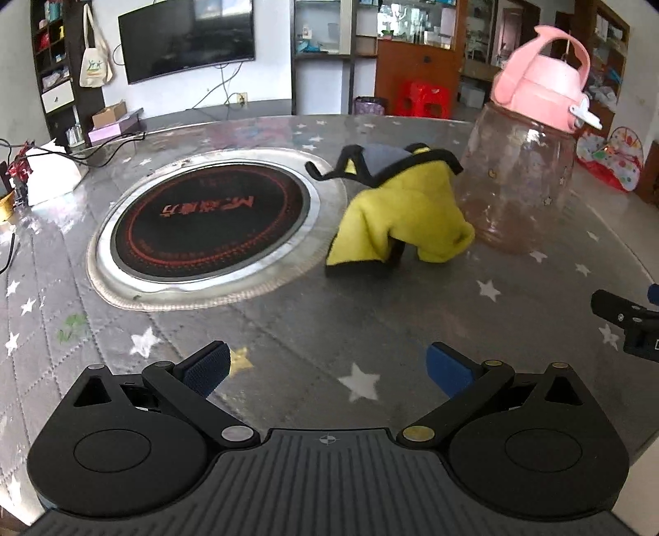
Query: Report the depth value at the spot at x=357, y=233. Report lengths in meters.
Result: Roughly 0.216m from the viewpoint.
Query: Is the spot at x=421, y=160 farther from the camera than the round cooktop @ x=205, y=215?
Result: no
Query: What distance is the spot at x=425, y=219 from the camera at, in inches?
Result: Maybe 8.3in.
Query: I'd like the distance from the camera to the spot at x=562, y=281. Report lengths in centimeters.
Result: The spot at x=562, y=281 sits about 25.6cm away.
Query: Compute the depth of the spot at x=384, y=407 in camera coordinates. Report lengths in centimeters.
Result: That's 17.3cm.
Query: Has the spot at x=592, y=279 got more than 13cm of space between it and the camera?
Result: yes
